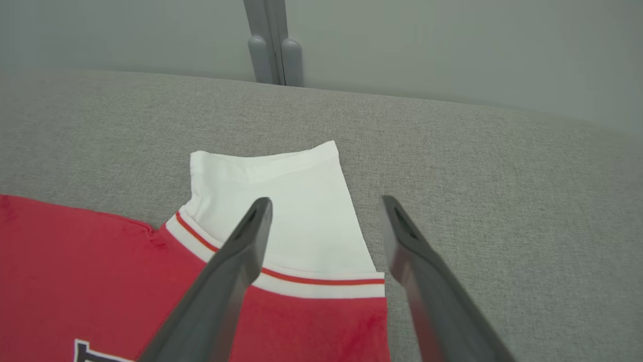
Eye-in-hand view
what is distance between point 359,97 and point 477,111
[centimeters]

Roughly 13.1 cm.

Find the distance between point 409,284 and the camera. [centimeters]

Roughly 7.7 cm.

From where this photo was taken, how far away is point 359,97? [centimeters]

Roughly 29.4 cm.

Is point 477,111 or is point 169,27 the farther one from the camera?

Point 169,27.

How far is point 298,36 from me, looking through this camera? [centimeters]

Roughly 51.2 cm.

